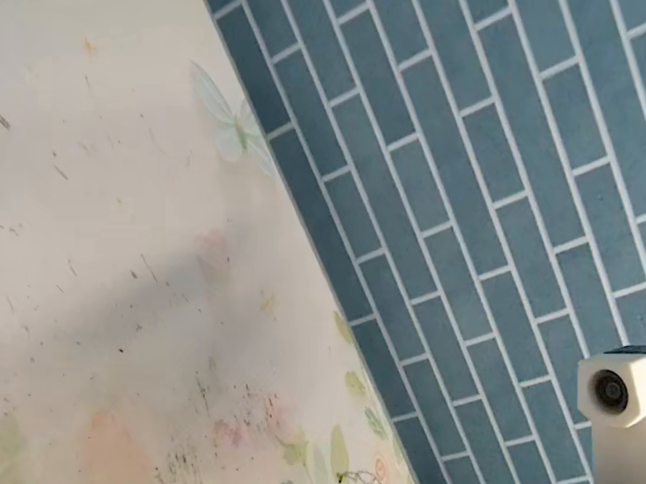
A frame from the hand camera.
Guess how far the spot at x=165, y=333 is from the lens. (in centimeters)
39.0
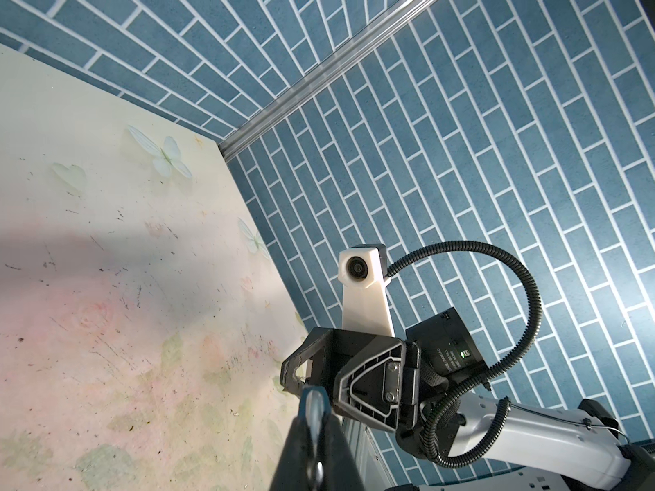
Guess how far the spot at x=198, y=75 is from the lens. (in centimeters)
49.3
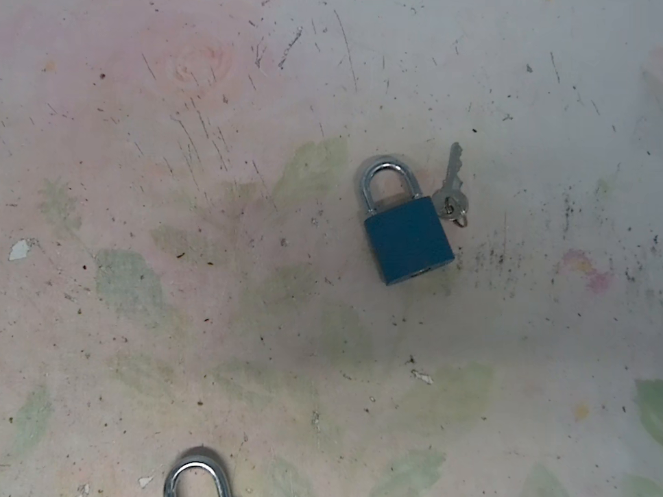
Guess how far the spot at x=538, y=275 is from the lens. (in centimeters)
25.6
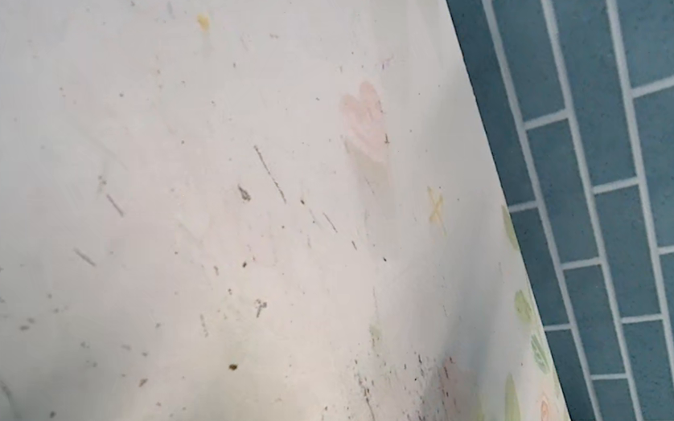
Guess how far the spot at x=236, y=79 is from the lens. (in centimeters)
18.3
